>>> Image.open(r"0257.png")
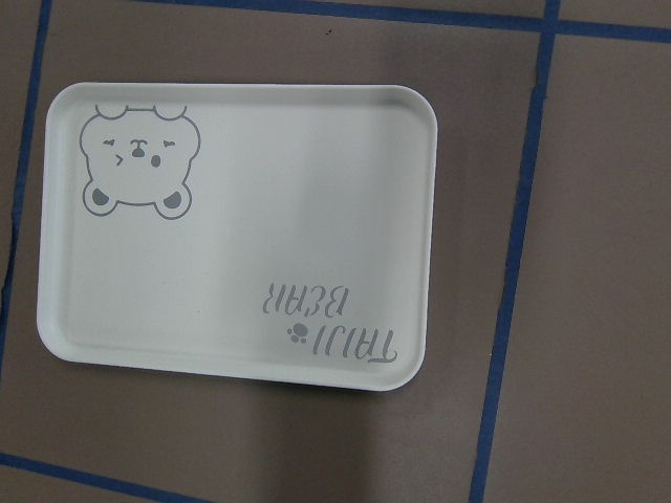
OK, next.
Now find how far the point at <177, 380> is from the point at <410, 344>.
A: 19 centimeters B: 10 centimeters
A
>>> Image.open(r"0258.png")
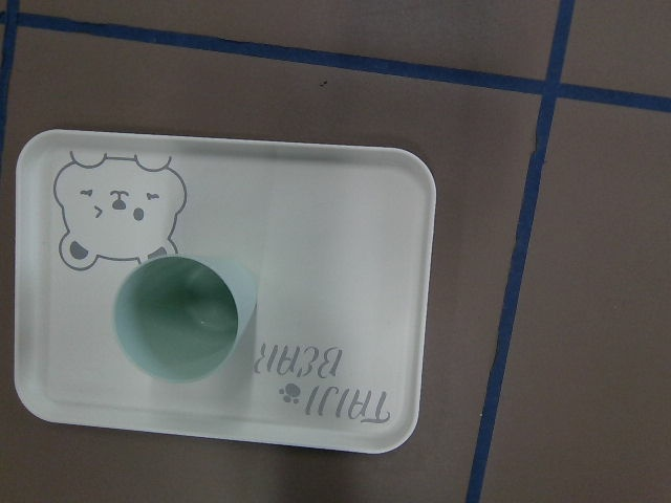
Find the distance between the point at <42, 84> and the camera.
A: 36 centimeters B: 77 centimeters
A
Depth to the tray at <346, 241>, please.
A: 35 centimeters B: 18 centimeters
A
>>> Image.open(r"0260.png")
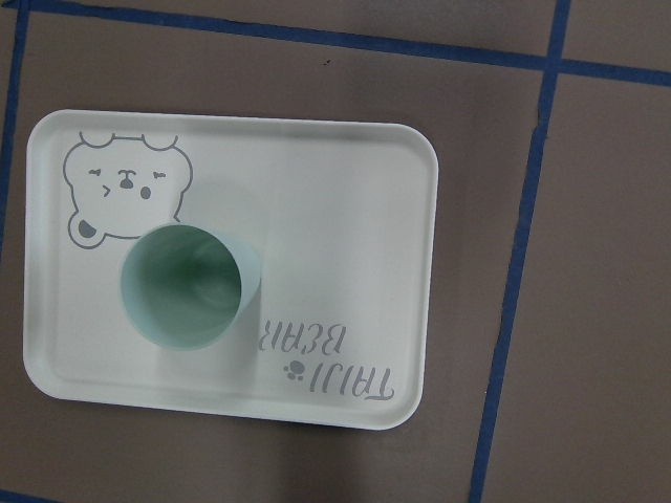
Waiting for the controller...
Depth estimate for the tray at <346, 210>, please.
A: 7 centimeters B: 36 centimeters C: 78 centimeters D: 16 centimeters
B
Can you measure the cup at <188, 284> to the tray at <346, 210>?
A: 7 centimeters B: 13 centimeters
B
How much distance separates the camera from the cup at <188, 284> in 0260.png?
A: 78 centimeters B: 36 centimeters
B
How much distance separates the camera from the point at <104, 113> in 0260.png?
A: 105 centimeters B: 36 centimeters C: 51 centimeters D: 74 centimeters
B
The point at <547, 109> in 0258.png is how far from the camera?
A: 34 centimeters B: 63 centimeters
A
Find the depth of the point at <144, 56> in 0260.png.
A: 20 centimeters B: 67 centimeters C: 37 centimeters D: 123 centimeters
C
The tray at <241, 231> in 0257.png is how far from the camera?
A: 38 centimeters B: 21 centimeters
A
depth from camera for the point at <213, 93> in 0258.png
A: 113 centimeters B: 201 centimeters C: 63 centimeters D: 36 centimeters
D
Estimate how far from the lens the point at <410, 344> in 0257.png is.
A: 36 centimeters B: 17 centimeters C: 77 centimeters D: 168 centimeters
A
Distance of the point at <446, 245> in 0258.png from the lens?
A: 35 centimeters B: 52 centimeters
A
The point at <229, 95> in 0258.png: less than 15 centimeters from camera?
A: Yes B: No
B
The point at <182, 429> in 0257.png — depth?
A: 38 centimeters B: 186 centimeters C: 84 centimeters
A
